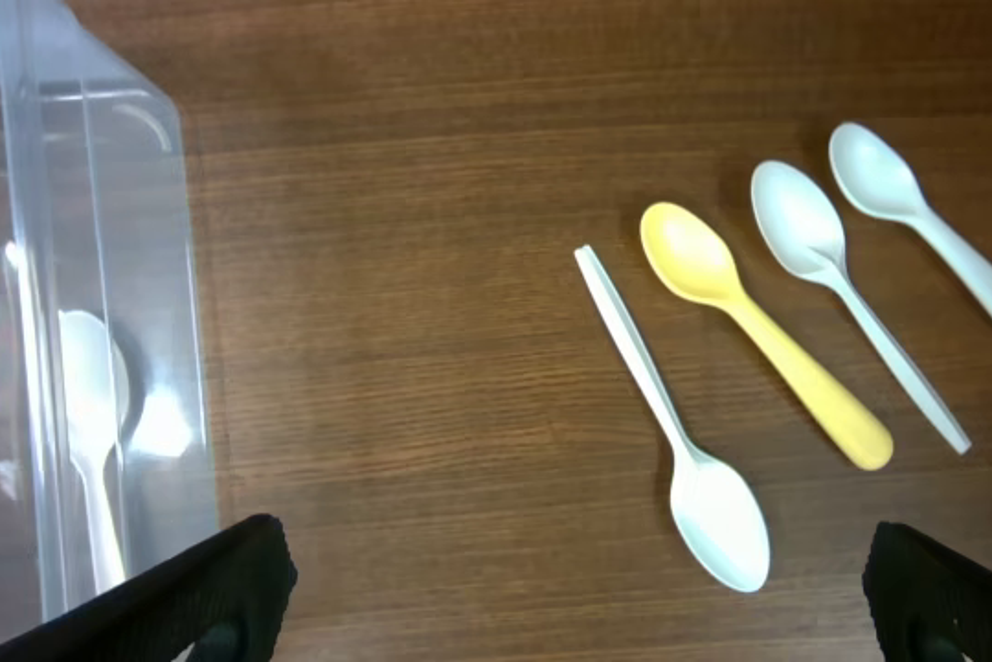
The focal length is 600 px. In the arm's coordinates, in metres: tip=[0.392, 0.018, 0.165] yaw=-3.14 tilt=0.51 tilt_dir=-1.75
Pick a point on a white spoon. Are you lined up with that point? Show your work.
White spoon: at (715, 506)
Where the gripper would land: (538, 434)
Error right in the picture: about 0.078 m
Error up in the picture: about -0.031 m
Picture right, in the arm's axes = (cos(yaw), sin(yaw)) = (cos(-3.14), sin(-3.14)) = (-1.000, -0.002)
Picture up, in the arm's axes = (-sin(yaw), cos(yaw)) = (0.002, -1.000)
Move = error right * picture right + error up * picture up = 0.078 * (-1.000, -0.002) + (-0.031) * (0.002, -1.000) = (-0.078, 0.031) m
Goal = tip + move = (0.392, 0.018) + (-0.078, 0.031) = (0.314, 0.049) m
Length of the move = sqrt((-0.078)^2 + 0.031^2) = 0.084 m
Lined up (within 0.02 m)? 0.084 >= 0.02, so no
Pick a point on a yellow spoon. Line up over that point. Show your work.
Yellow spoon: at (689, 256)
Where the gripper would land: (538, 434)
Error right in the picture: about 0.067 m
Error up in the picture: about 0.081 m
Picture right, in the arm's axes = (cos(yaw), sin(yaw)) = (cos(-3.14), sin(-3.14)) = (-1.000, -0.002)
Picture up, in the arm's axes = (-sin(yaw), cos(yaw)) = (0.002, -1.000)
Move = error right * picture right + error up * picture up = 0.067 * (-1.000, -0.002) + 0.081 * (0.002, -1.000) = (-0.067, -0.081) m
Goal = tip + move = (0.392, 0.018) + (-0.067, -0.081) = (0.325, -0.063) m
Length of the move = sqrt((-0.067)^2 + (-0.081)^2) = 0.105 m
Lined up to begin with (within 0.02 m)? 0.105 >= 0.02, so no
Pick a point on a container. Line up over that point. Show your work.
Container: at (94, 256)
Where the gripper would land: (538, 434)
Error right in the picture: about -0.196 m
Error up in the picture: about 0.076 m
Picture right, in the arm's axes = (cos(yaw), sin(yaw)) = (cos(-3.14), sin(-3.14)) = (-1.000, -0.002)
Picture up, in the arm's axes = (-sin(yaw), cos(yaw)) = (0.002, -1.000)
Move = error right * picture right + error up * picture up = -0.196 * (-1.000, -0.002) + 0.076 * (0.002, -1.000) = (0.196, -0.076) m
Goal = tip + move = (0.392, 0.018) + (0.196, -0.076) = (0.588, -0.058) m
Length of the move = sqrt(0.196^2 + (-0.076)^2) = 0.210 m
Lined up to begin with (within 0.02 m)? 0.210 >= 0.02, so no
